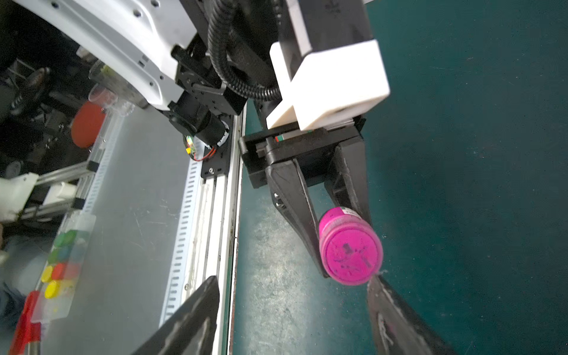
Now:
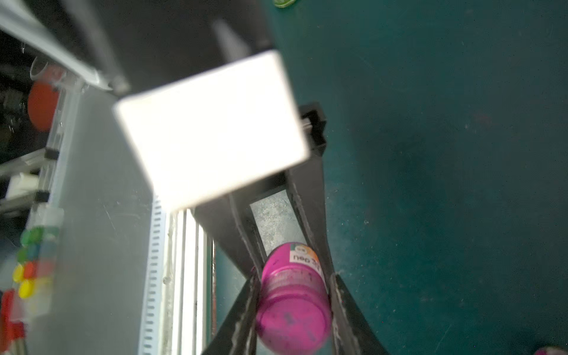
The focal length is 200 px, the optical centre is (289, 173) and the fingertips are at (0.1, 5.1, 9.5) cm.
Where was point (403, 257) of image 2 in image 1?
[421, 271]
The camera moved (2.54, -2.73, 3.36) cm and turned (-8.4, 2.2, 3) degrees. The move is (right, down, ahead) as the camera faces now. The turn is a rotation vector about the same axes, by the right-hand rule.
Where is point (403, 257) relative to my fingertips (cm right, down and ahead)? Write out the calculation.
Match in image 1: (421, 271)
Lens distortion: small
Corrected for the turn = (421, 271) rotated by (8.4, -2.2, -3) degrees = (407, 229)
Disparity in y = 229 - 257 = -28 px
Pixels from centre = 229 - 173 = 56 px
Depth = (focal length · move down - pixels from centre · move ahead) / disparity = (200 · (-2.73) - 56 · 3.36) / (-28) = (-546 - 188.16) / (-28) = -734.16 / (-28) = 26.2 cm
Right of the camera ≈ 15.0 cm
Down from the camera ≈ 10.3 cm
Offset = (right, down, depth) - fingertips = (15.0, 10.3, 26.2) - (0.1, 5.1, 9.5) = (14.9, 5.2, 16.7) cm
Would the fingertips close on that exact spot? no
